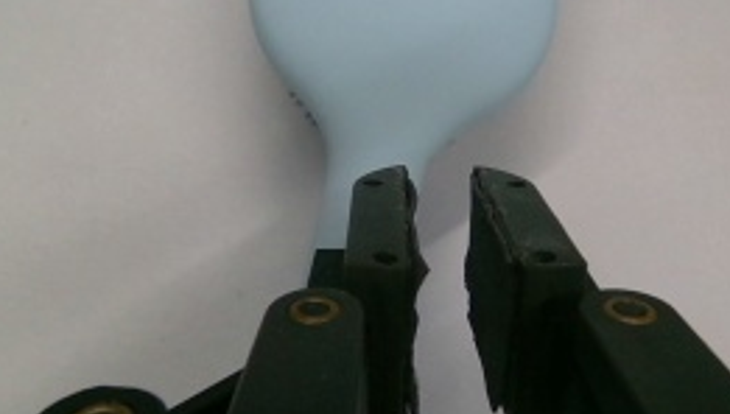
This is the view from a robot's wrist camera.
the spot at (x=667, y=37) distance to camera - 7.1 inches
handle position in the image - (x=334, y=200)
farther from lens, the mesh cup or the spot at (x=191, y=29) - no mesh cup visible
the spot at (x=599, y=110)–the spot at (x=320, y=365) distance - 5.3 inches
